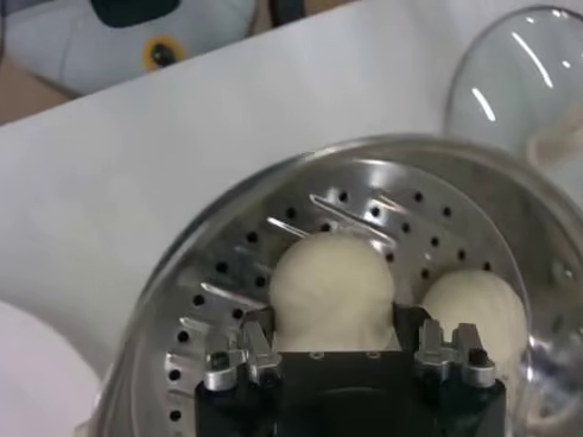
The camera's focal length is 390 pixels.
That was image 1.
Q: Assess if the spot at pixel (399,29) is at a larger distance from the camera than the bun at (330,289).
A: Yes.
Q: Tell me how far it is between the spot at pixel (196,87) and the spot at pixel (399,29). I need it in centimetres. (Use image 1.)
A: 22.1 cm.
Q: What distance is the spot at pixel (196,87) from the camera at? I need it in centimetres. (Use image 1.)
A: 37.3 cm.
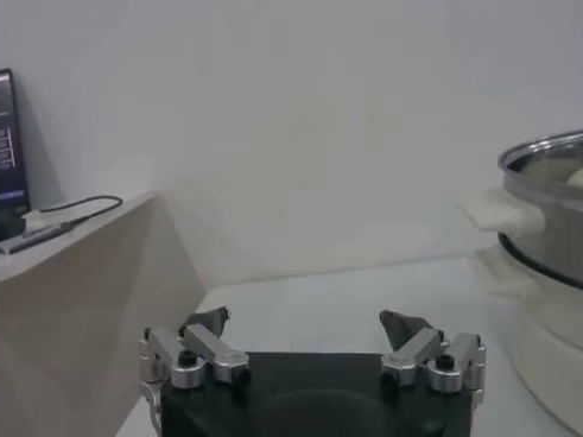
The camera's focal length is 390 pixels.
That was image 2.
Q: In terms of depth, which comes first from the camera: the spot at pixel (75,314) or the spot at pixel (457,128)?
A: The spot at pixel (457,128).
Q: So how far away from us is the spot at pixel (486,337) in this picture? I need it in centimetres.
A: 45.2 cm.
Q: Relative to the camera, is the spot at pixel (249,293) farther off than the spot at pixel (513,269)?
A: Yes.
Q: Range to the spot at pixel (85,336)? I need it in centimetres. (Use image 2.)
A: 81.5 cm.
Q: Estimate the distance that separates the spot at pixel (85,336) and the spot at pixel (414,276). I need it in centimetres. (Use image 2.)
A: 67.6 cm.
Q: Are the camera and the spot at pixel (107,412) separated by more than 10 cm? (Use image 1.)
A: Yes.
